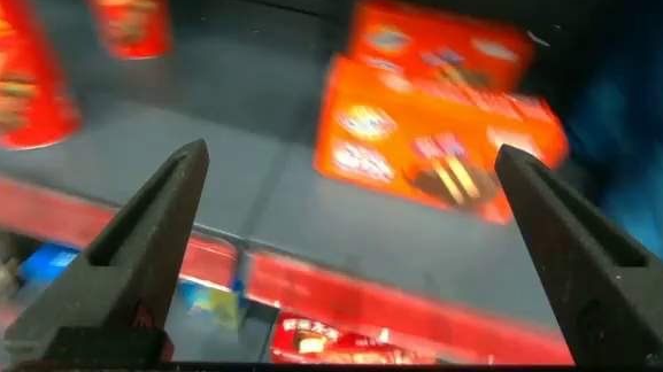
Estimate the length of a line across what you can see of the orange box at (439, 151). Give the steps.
Real size: about 10.7 cm
Opposite edges: (428, 204), (453, 85)
Size in the image = sqrt((453 - 428)^2 + (204 - 85)^2) = 122 px
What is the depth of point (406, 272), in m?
0.29
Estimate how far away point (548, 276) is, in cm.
9.4
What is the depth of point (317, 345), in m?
0.53
